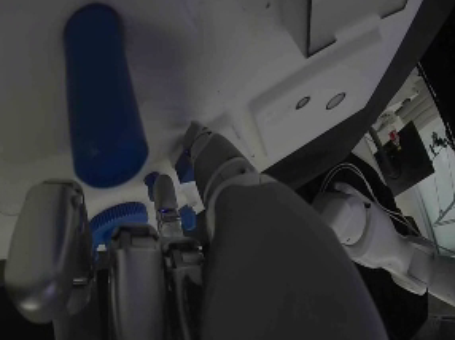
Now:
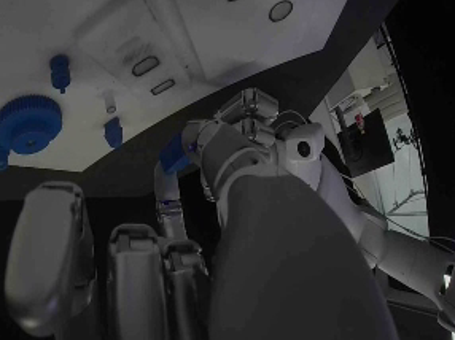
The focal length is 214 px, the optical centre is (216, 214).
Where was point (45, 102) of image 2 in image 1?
[133, 209]
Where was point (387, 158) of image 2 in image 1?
[426, 168]
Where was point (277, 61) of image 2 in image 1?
[327, 130]
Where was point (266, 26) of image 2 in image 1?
[322, 114]
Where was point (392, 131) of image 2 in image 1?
[427, 137]
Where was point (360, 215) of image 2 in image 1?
[407, 245]
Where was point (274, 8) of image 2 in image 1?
[330, 101]
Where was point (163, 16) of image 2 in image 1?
[240, 130]
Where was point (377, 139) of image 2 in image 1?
[414, 151]
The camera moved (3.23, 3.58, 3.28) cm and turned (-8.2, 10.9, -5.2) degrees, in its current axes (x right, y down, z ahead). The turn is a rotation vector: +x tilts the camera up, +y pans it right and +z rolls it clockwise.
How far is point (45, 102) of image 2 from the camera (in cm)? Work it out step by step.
Same point in image 1: (133, 209)
Lens distortion: too large to triangulate
Depth by eye ~ 13.0 cm
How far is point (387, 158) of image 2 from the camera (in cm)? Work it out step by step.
Same point in image 1: (426, 168)
Lens distortion: too large to triangulate
Depth by eye ~ 126.1 cm
